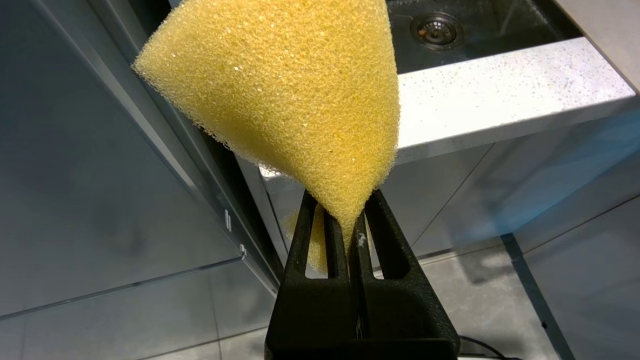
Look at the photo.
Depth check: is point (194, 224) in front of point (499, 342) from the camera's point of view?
yes
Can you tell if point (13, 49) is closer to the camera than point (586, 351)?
yes
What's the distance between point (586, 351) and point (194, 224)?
1092 mm
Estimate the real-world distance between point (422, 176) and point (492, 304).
882 mm
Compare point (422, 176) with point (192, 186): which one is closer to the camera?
point (192, 186)
